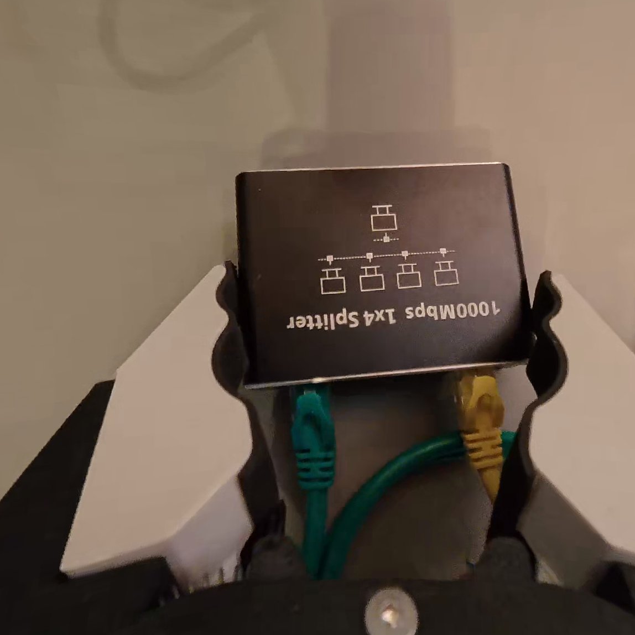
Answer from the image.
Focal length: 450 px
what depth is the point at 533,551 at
68 millimetres.
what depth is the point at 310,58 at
174 millimetres.
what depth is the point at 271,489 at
79 millimetres.
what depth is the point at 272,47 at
176 millimetres.
